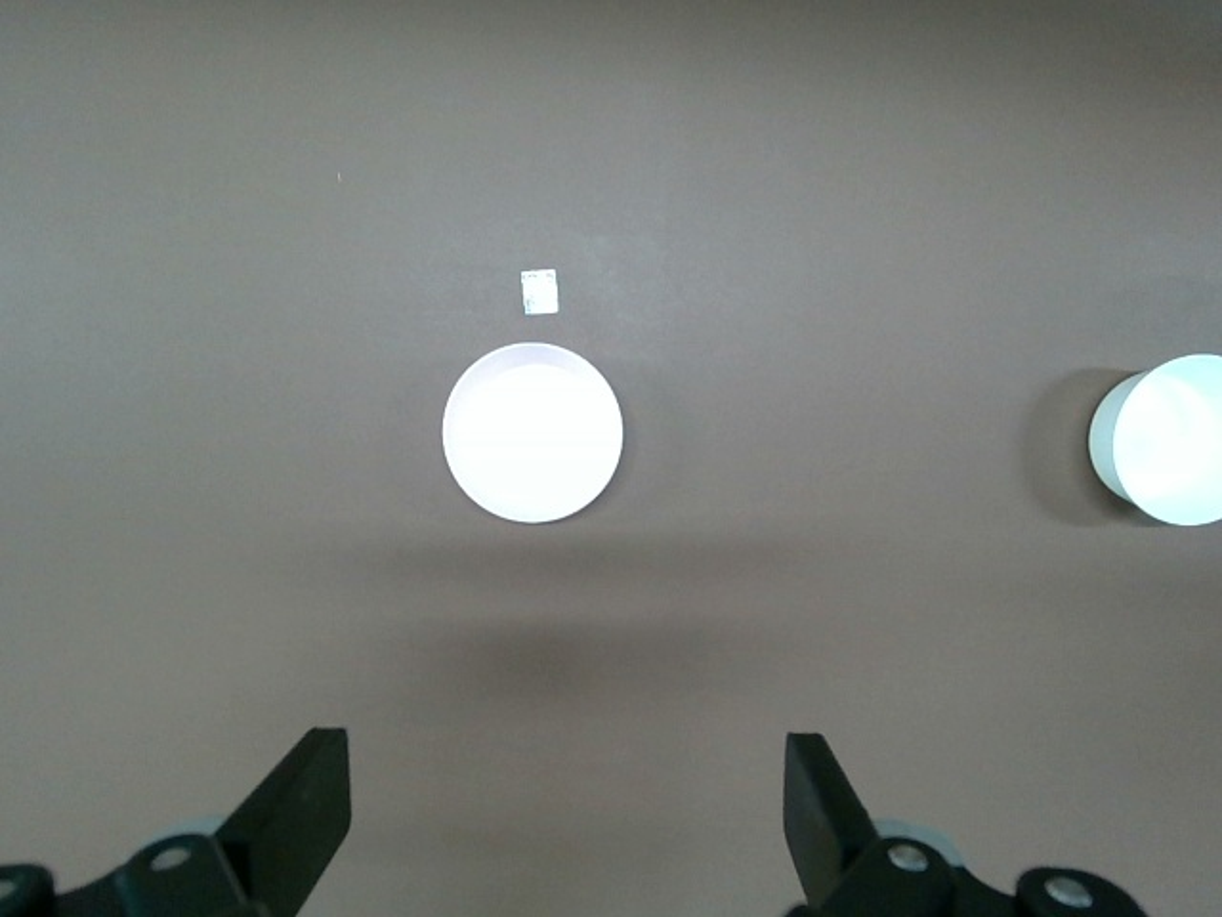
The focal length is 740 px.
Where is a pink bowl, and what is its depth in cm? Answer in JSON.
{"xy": [535, 432], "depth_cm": 53.1}
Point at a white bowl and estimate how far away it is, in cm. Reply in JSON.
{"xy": [1161, 438], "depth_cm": 52.1}
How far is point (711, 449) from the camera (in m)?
0.540
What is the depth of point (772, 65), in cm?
51.3
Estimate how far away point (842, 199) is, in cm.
52.4
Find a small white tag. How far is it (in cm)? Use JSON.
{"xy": [543, 291], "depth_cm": 52.6}
